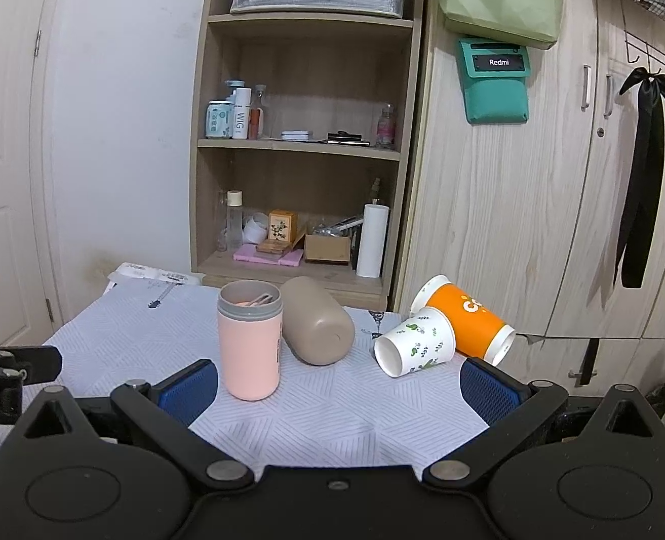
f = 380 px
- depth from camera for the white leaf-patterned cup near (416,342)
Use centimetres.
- Approx. 41.4 cm
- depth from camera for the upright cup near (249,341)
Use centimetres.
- Approx. 33.0 cm
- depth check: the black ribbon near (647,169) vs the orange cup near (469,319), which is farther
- The black ribbon
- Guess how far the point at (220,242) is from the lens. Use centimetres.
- Approx. 102.0 cm
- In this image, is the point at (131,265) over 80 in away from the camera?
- No
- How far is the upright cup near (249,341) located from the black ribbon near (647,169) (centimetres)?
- Approx. 79.3 cm
